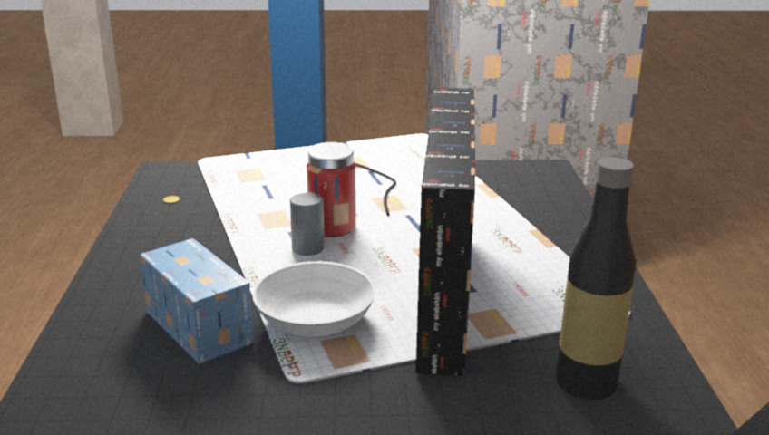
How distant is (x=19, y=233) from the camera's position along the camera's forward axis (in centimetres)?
256.5

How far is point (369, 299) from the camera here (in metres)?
0.92

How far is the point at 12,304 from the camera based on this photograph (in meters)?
2.19

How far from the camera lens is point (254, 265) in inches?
41.10

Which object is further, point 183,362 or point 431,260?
point 183,362

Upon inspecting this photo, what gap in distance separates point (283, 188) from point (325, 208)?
0.602ft

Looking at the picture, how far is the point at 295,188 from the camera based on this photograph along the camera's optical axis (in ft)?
4.13

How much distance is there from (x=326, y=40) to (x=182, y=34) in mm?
826

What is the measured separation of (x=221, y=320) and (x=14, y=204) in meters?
2.16

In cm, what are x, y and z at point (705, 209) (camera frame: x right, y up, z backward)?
(103.7, 2.5, -276.0)

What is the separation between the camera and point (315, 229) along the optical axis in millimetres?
1055

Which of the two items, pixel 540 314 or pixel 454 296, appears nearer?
pixel 454 296

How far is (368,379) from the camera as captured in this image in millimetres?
842

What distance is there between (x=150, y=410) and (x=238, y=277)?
0.16 meters

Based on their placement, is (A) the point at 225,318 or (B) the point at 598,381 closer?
(B) the point at 598,381

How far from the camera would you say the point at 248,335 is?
2.916 feet

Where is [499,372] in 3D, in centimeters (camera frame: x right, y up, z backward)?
(11.5, -15.5, -85.5)
